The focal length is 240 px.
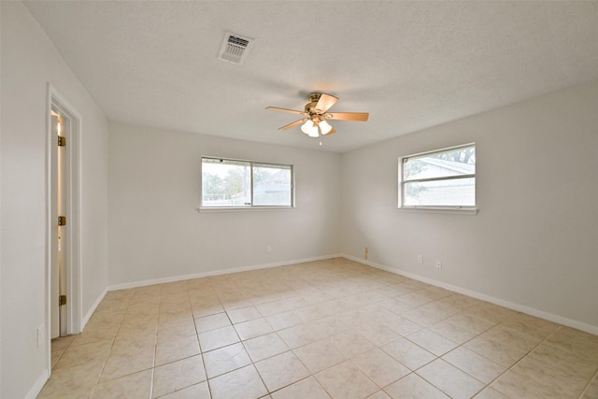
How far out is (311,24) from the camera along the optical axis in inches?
60.1

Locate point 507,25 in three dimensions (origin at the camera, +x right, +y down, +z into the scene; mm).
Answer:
(1334, -1110, 1537)

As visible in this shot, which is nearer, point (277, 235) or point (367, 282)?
point (367, 282)

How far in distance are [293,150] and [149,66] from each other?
9.92 ft

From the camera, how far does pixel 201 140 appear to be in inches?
155

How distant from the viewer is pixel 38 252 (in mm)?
1567

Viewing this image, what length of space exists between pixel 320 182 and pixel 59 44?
413 centimetres

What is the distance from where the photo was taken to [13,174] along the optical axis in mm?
1303

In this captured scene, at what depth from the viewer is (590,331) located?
224 centimetres

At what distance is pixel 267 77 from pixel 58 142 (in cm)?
198

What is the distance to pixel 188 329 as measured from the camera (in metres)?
2.34

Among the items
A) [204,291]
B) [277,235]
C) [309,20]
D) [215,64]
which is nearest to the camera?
[309,20]

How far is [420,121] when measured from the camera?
335 centimetres

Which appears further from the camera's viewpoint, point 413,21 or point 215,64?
point 215,64

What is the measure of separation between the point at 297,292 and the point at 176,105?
9.10 feet

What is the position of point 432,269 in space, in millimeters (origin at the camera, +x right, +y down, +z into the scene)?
(1992, 1048, 3600)

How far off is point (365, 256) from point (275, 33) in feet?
13.6

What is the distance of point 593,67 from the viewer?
2.02m

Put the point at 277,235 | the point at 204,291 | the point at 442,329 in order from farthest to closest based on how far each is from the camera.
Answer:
the point at 277,235
the point at 204,291
the point at 442,329

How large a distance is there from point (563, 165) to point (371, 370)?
2739 mm

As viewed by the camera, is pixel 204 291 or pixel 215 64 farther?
pixel 204 291

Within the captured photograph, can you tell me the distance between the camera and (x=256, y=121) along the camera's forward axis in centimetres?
334

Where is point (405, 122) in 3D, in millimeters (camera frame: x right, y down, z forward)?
(1500, -1075, 3375)
